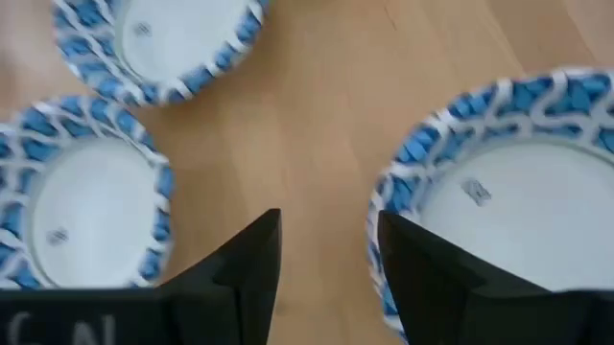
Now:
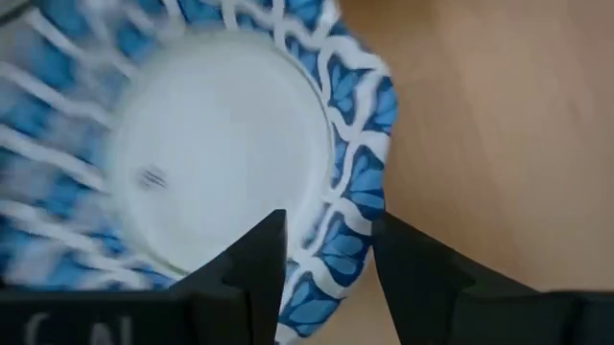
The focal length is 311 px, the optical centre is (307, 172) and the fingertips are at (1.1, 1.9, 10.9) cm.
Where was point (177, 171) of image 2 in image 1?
[77, 226]
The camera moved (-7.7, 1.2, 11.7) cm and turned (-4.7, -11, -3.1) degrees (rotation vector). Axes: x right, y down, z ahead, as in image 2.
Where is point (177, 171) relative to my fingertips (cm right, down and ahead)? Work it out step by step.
In image 1: (77, 226)
Lens distortion: too large to triangulate
Estimated depth ≈ 15.5 cm
Right of the camera = (x - centre x) · depth / focal length = (177 - 307) · 15.5 / 311 = -6.5 cm
Down from the camera = (y - centre y) · depth / focal length = (171 - 172) · 15.5 / 311 = 0.0 cm
Offset = (right, down, depth) - fingertips = (-6.5, 0.0, 15.5) - (1.1, 1.9, 10.9) = (-7.6, -1.9, 4.6) cm
If I closed now, would that point be between the fingertips? no
